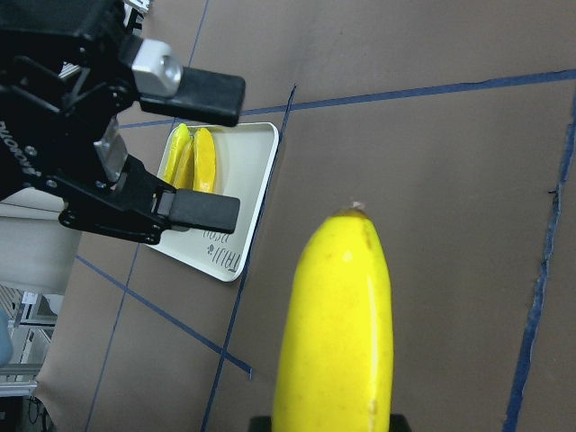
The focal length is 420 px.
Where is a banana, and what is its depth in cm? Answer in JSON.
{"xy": [337, 355], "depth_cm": 12.3}
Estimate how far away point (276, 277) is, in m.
0.593
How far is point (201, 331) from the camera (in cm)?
69.2
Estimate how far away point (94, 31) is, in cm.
18.8
